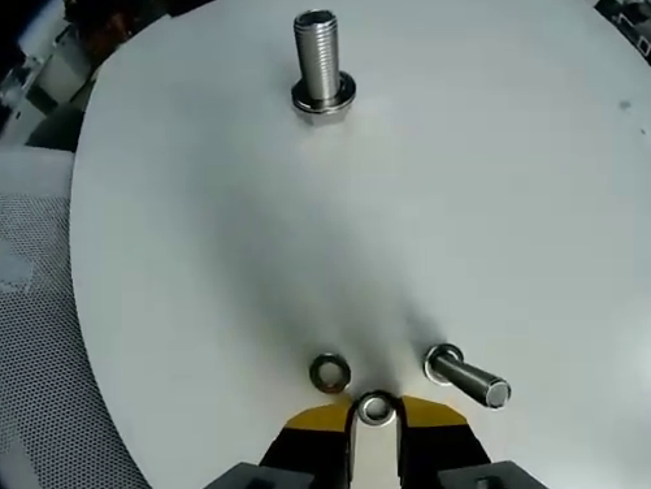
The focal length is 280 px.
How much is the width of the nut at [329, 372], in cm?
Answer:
Around 1.9 cm
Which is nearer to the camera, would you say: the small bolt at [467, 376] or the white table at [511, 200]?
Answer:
The small bolt
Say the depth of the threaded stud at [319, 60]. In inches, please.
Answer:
Around 3.6 in
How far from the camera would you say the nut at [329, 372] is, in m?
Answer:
Around 0.118 m
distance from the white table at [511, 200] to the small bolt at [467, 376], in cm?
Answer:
Around 10.5 cm
